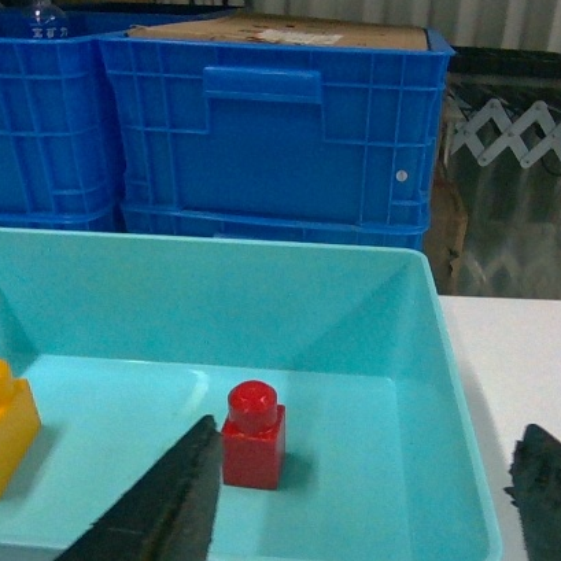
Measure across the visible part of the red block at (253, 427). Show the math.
Real size: about 6.0 cm
Edges: (253, 380), (253, 487)
Apparent size = 487 - 380 = 107 px
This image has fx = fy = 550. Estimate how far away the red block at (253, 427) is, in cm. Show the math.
Distance from the camera = focal length * real size / apparent size = 550 * 6.0 / 107 = 30.8 cm
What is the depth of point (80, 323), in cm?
39.8
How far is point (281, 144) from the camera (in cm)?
51.2
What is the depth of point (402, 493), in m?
0.305
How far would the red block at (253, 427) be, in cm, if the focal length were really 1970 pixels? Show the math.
Distance from the camera = focal length * real size / apparent size = 1970 * 6.0 / 107 = 110.5 cm
